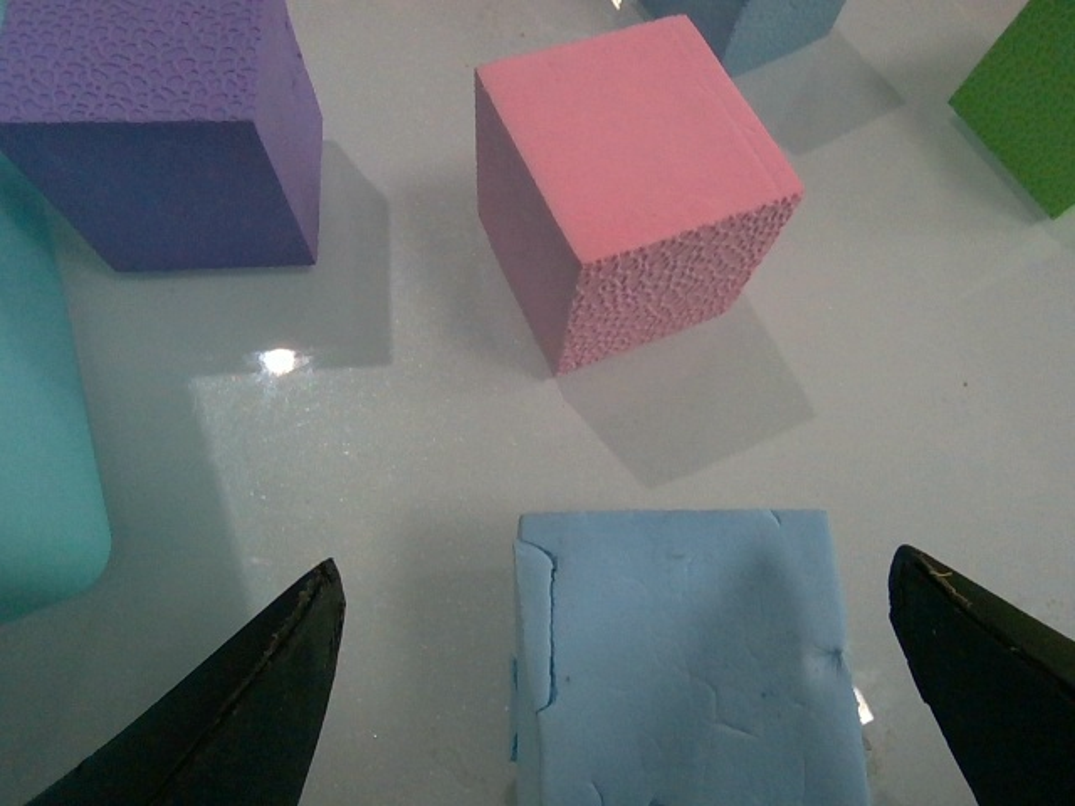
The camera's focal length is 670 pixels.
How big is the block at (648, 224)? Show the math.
True size ≈ 8.1 cm
Opposite edges: (582, 42), (686, 326)
Apparent size = √((686 − 582)² + (326 − 42)²) = 302 px
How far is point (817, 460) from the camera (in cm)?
20.0
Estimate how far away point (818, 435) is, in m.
0.203
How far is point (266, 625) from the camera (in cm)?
8.3
